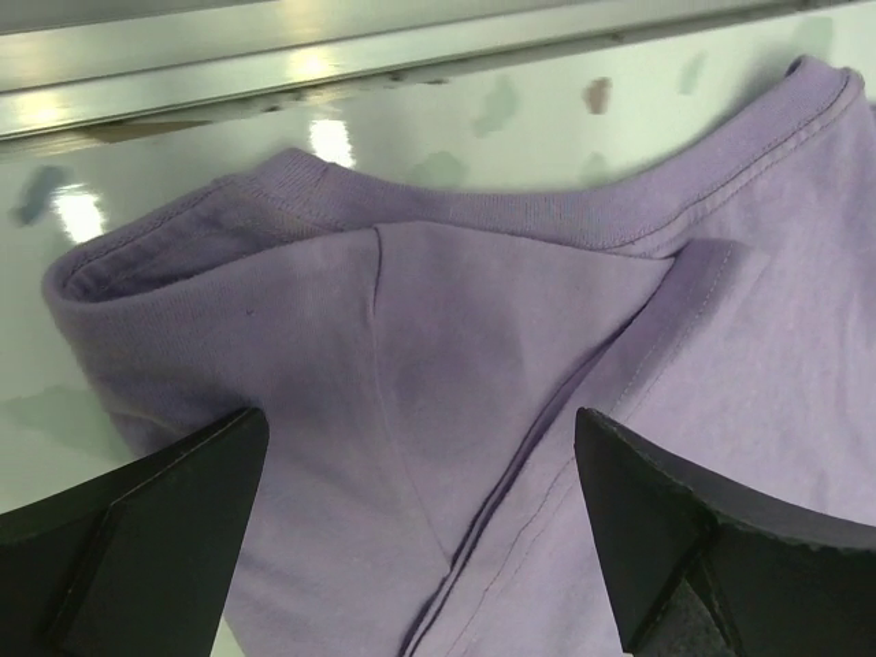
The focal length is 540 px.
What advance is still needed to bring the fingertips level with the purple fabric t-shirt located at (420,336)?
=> 0.9 in.
